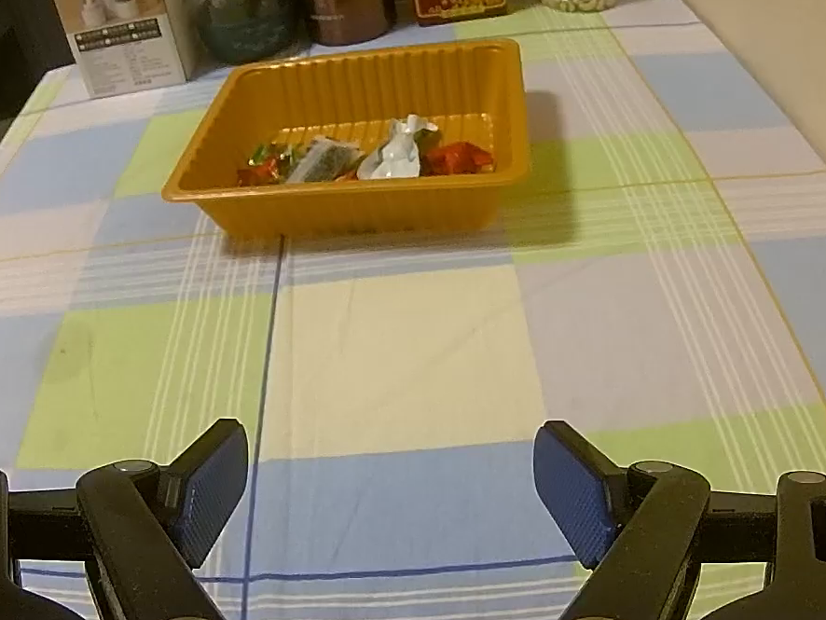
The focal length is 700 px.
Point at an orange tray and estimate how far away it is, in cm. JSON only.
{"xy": [467, 86], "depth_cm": 62.4}
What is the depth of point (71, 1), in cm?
70.0
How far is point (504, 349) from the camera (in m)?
0.437
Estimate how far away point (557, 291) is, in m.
0.467
